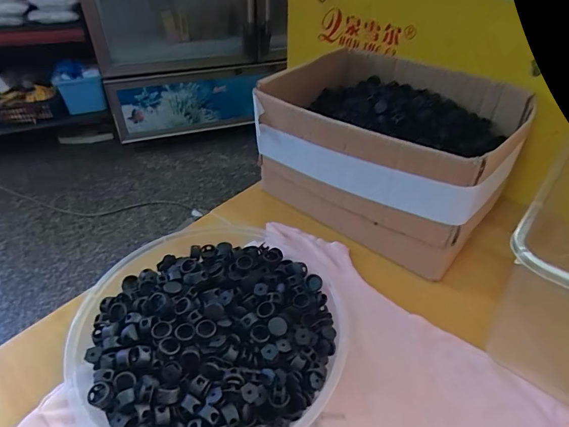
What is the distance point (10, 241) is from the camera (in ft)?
3.876

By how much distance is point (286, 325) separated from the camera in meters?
0.331

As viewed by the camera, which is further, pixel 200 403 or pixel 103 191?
pixel 103 191

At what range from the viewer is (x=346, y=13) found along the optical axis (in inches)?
21.78

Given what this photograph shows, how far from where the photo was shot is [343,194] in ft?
1.401

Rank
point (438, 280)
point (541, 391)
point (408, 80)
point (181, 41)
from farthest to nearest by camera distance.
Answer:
1. point (181, 41)
2. point (408, 80)
3. point (438, 280)
4. point (541, 391)

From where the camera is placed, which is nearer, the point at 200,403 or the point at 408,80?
the point at 200,403

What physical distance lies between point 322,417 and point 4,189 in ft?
5.071

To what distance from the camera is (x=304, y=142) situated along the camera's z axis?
0.420 meters

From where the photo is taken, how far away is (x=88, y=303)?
1.128ft

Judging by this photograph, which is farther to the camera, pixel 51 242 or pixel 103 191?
pixel 103 191

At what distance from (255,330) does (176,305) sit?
0.078 m

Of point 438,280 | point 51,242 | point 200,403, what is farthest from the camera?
point 51,242

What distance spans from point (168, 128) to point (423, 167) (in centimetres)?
135.0

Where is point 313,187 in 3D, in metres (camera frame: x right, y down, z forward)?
(0.035, -0.031, 0.457)

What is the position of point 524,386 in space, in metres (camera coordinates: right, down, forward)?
(0.205, 0.148, 0.322)

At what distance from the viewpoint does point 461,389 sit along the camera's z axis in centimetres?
32.5

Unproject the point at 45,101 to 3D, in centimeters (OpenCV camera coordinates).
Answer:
(-90.0, -42.0, 142.3)

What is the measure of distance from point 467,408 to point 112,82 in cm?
138.8

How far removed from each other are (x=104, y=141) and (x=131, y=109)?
11.06 inches

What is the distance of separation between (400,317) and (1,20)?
5.286ft

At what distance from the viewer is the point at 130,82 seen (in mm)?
1333

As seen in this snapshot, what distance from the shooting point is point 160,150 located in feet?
5.123
